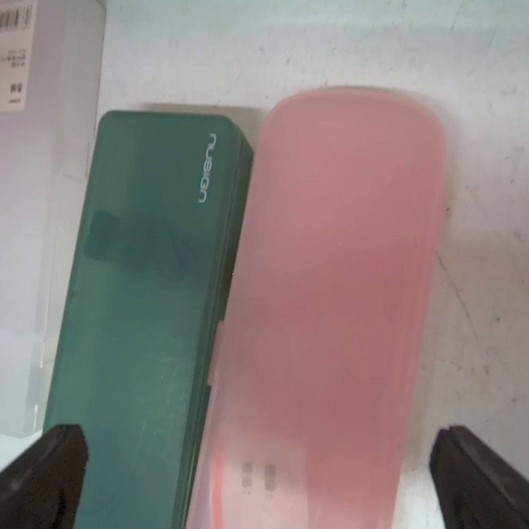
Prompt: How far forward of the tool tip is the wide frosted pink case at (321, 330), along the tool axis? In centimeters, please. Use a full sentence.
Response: Along the gripper's pointing direction, the wide frosted pink case at (321, 330) lies ahead of the fingertips by 5.2 centimeters.

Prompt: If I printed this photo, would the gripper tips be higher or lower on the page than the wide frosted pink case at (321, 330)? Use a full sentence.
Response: In the photo, the gripper tips appear lower than the wide frosted pink case at (321, 330).

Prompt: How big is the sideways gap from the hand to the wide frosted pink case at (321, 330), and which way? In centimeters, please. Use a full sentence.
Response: The side-to-side move that centers the gripper on the wide frosted pink case at (321, 330) is 1.9 centimeters right.

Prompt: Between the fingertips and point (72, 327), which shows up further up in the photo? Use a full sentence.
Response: In the photo, point (72, 327) appears further up.

